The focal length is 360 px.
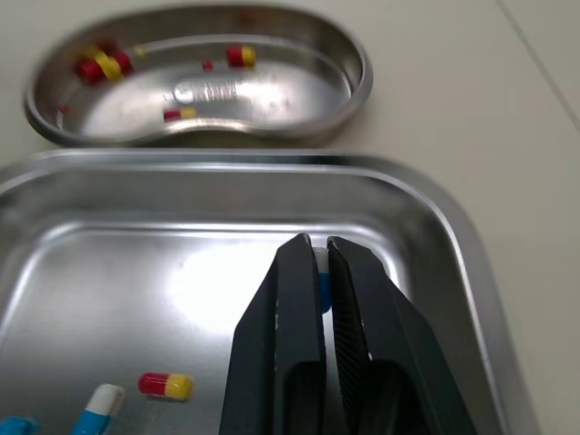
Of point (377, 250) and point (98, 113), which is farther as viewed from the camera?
point (98, 113)

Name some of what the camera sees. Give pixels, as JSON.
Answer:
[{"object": "capsule", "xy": [323, 289]}]

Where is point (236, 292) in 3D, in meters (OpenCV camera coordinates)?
(-0.024, 0.033, 0.159)

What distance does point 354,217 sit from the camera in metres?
0.166

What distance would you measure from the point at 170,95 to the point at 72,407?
18.3 centimetres

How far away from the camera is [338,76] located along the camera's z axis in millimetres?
239

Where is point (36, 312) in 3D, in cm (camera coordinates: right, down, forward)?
(-11.0, 4.1, 15.3)

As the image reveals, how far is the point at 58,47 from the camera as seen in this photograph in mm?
210

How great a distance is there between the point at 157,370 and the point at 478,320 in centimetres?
12.1

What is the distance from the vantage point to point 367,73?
0.212 meters

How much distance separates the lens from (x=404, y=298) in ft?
0.232

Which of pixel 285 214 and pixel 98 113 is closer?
pixel 285 214

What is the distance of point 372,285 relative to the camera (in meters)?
0.071

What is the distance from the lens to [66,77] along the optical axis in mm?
216

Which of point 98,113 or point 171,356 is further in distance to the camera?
point 98,113

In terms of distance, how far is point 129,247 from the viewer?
17.2cm

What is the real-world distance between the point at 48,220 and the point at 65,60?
4.31 inches

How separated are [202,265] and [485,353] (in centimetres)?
11.8
